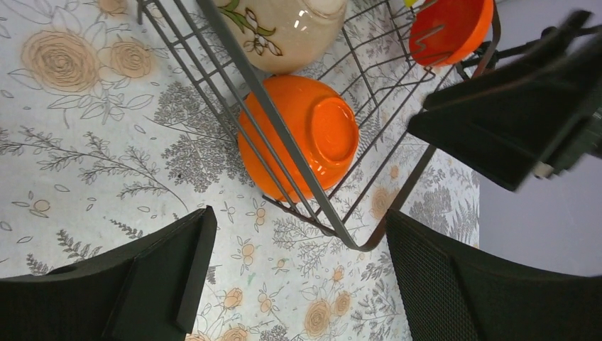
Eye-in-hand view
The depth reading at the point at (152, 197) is 231 mm.
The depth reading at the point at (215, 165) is 265 mm.
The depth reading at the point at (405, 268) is 118 mm.
